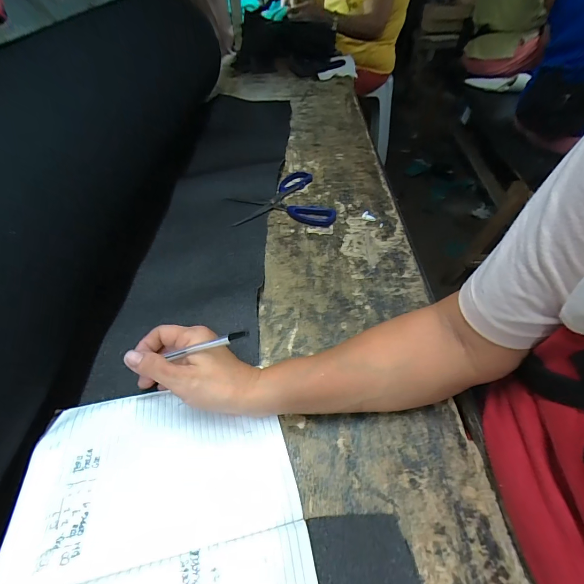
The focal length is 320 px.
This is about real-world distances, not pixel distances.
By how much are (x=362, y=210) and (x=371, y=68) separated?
120.5cm

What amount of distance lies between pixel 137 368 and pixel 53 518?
11.1 cm

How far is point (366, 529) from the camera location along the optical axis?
0.248 m

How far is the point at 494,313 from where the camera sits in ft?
0.814

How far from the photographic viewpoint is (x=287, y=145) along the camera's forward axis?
0.709 meters

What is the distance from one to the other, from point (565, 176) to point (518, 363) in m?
0.152

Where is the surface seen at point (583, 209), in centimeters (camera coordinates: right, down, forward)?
(16.6, -4.7, 18.5)

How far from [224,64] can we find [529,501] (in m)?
1.328

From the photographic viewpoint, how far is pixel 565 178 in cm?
19.8

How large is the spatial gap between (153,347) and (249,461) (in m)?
0.131

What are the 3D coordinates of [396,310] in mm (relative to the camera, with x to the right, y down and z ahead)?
(126, 23, 394)

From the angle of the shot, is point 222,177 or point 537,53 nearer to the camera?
point 222,177

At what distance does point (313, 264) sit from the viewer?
0.454 meters

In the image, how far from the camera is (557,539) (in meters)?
0.214

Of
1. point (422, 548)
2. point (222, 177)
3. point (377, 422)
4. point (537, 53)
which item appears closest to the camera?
point (422, 548)

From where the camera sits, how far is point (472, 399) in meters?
0.331

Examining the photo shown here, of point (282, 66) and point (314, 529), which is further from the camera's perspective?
point (282, 66)

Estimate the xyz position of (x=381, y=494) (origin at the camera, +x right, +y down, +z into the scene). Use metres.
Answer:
(0.073, 0.166, 0.267)

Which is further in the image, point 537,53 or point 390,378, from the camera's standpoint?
point 537,53

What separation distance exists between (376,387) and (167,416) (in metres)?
0.192

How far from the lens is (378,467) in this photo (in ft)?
0.918

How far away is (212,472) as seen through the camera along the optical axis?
0.271 meters

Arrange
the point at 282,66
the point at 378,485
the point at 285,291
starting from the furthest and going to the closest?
the point at 282,66 → the point at 285,291 → the point at 378,485
